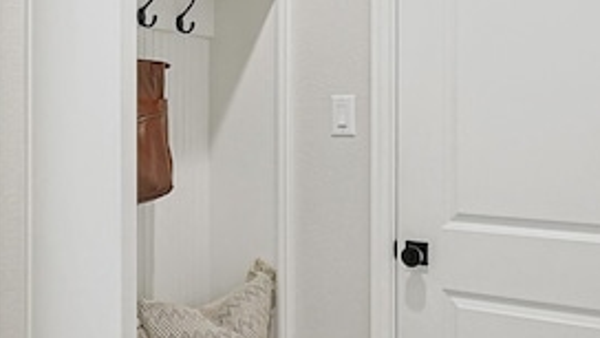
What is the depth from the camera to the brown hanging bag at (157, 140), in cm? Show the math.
Edge pixels: (153, 59), (153, 202)
Real span across the line of sight: about 34.5 cm
Apparent span = 202 - 59 = 143 px
Focal length: about 680 px
Distance from the camera = focal length * real span / apparent span = 680 * 34.5 / 143 = 164.1 cm
